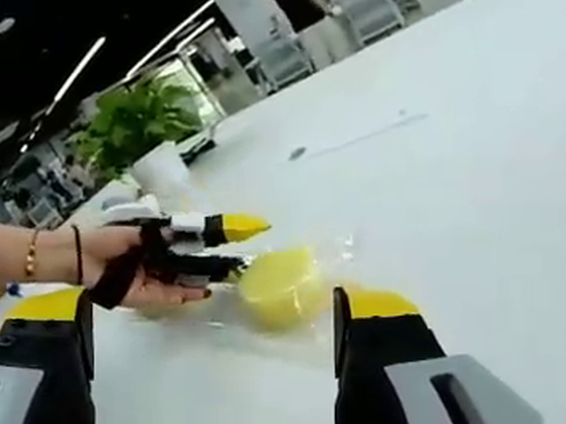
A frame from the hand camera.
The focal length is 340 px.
(1) Work out how far the point at <442, 303> is from the point at <55, 134>. [centimetres] A rough figure will do. Number only.
Solution: 603
(2) Who is nearer to the camera, the point at <179, 62> or the point at <270, 113>?
Solution: point at <270, 113>
(3) What's the camera depth reading for the point at <55, 134> in centimetres? A rough figure will do. Number only.
Solution: 462
(4) Estimate how far the point at <179, 62> lies from the point at <270, 113> in the physical scene. [centimetres] A rough figure will do. Number only.
Solution: 451
(5) At what distance from the camera does the point at <357, 168> appear in centimetres? A rough figure will do. Number only.
Solution: 46
(6) In terms of distance to the camera, which is greater: the point at <442, 303> or the point at <104, 303>?
Solution: point at <104, 303>
(7) How far is the point at <104, 303> to the point at <357, 168> in centimetres? A rough figure will do. Number only.
Solution: 36
(8) Let me know the depth of the point at <69, 182>. [centimetres] A rough figure will do. Number only.
Solution: 481
